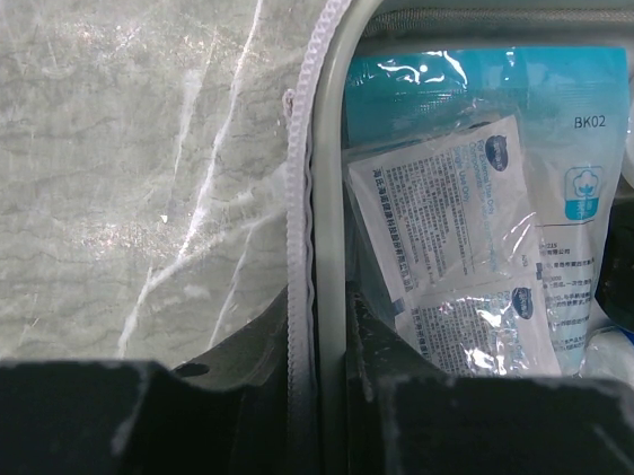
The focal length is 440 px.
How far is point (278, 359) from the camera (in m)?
0.082
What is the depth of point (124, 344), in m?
0.165
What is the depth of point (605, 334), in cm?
16.3
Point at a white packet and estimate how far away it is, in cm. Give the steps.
Position in the image: (450, 221)
Opposite edges: (383, 276), (538, 244)
Size in pixels = sqrt((538 - 383)**2 + (276 - 244)**2) = 158 px
Actual size ~ 5.0 cm
Depth = focal length * actual size / size in pixels = 440 * 5.0 / 158 = 13.9 cm
